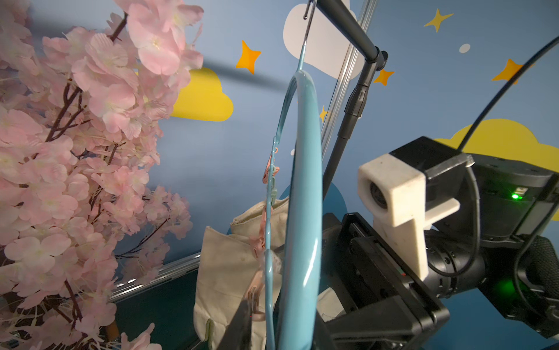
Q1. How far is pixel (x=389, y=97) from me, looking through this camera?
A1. It's 67.3 cm away.

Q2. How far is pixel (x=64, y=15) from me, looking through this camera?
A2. It's 26.7 cm away.

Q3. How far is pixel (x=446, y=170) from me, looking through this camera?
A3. It's 10.2 cm away.

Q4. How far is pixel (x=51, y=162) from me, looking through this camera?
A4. It's 19.4 cm away.

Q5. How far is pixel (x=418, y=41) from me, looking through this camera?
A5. It's 59.5 cm away.

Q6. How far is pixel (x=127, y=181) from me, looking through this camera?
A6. It's 27.1 cm away.

